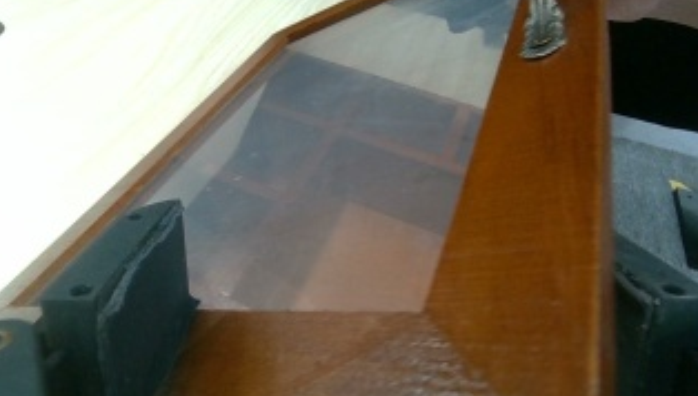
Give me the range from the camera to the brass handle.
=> 0.143m
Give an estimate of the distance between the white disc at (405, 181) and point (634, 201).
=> I'd need a view that shows the white disc, and this one doesn't.
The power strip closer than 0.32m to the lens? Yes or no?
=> There isn't a power strip in this view.
